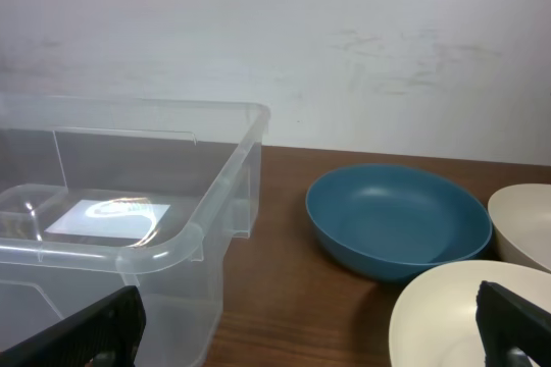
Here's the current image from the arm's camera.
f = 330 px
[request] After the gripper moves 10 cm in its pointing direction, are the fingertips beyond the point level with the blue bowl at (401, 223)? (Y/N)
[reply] N
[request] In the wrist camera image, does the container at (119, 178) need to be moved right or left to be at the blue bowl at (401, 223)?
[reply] right
